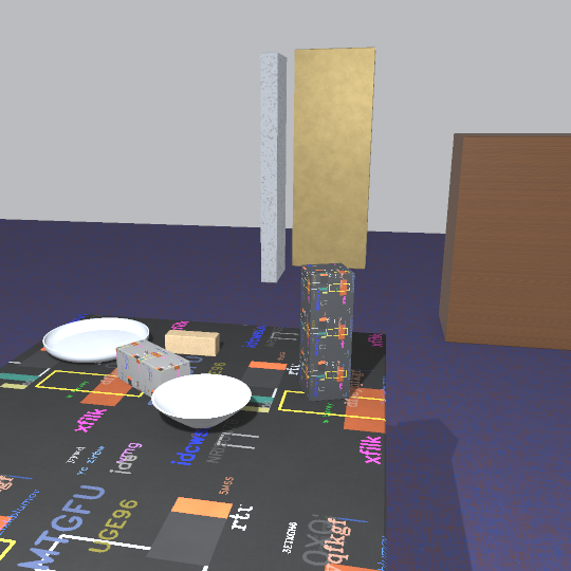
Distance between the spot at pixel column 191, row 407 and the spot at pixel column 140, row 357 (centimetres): 10
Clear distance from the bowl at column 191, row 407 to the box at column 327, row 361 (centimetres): 8
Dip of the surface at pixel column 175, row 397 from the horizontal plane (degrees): 41
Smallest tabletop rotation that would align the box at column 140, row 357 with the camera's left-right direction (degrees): 44
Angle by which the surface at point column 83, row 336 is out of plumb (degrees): 88
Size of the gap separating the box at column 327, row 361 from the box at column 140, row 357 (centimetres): 14
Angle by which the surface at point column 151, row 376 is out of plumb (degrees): 0
